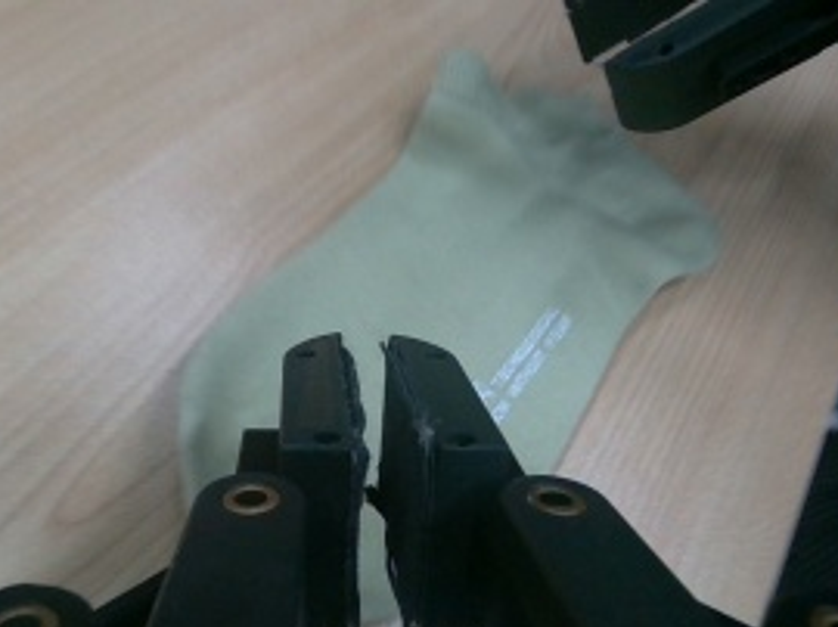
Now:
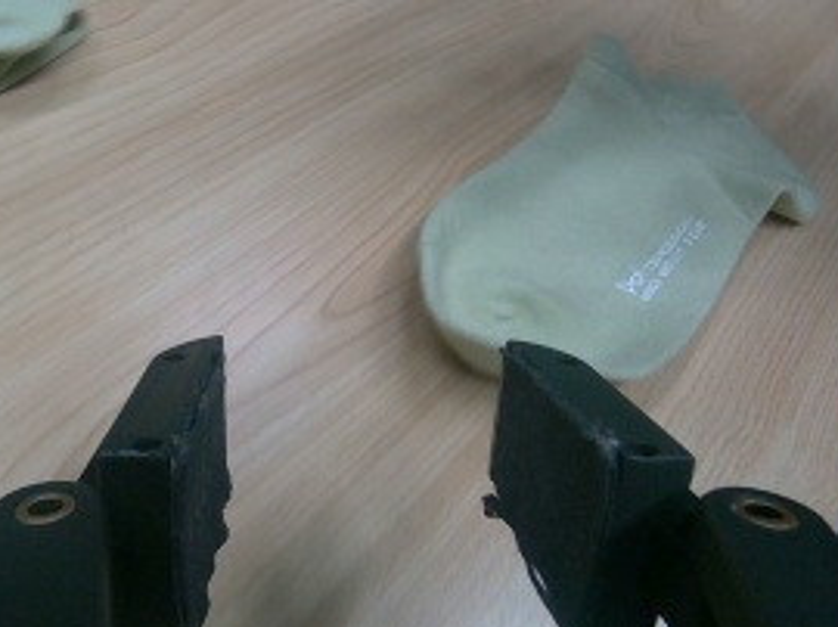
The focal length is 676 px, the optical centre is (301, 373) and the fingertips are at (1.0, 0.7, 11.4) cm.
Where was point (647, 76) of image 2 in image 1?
[517, 100]
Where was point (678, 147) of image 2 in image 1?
[553, 196]
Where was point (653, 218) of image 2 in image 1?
[511, 305]
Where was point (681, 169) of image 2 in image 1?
[550, 233]
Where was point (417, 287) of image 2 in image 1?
[176, 463]
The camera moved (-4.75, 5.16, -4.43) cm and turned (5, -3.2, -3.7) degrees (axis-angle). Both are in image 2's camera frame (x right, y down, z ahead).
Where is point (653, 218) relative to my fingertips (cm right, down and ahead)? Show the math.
Same point in image 1: (511, 305)
Lens distortion: small
Without the rotation = (511, 305) rotated by (-5, 3.2, 3.7) degrees = (554, 379)
Disparity in y = 379 - 218 = 161 px
Pixels from centre = 379 - 373 = 6 px
Depth = (focal length · move down - pixels from centre · move ahead) / disparity = (676 · 5.16 - 6 · (-4.43)) / 161 = (3488.16 - (-26.58)) / 161 = 3514.74 / 161 = 21.8 cm
Right of the camera = (x - centre x) · depth / focal length = (653 - 301) · 21.8 / 676 = 11.4 cm
Down from the camera = (y - centre y) · depth / focal length = (218 - 373) · 21.8 / 676 = -5.0 cm
Offset = (right, down, depth) - fingertips = (11.4, -5.0, 21.8) - (1.0, 0.7, 11.4) = (10.4, -5.7, 10.4) cm
Between the fingers? no
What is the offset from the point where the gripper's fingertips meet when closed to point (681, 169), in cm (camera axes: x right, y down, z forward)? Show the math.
Same point in image 1: (550, 233)
Lens distortion: small
Without the rotation = (550, 233) rotated by (-5, 3.2, 3.7) degrees = (597, 309)
Disparity in y = 309 - 169 = 140 px
Pixels from centre = 309 - 373 = -64 px
Depth = (focal length · move down - pixels from centre · move ahead) / disparity = (676 · 5.16 - (-64) · (-4.43)) / 140 = (3488.16 - 283.52) / 140 = 3204.64 / 140 = 22.9 cm
Right of the camera ≈ 13.0 cm
Down from the camera ≈ -7.0 cm
Offset = (right, down, depth) - fingertips = (13.0, -7.0, 22.9) - (1.0, 0.7, 11.4) = (12.0, -7.7, 11.5) cm
Between the fingers? no
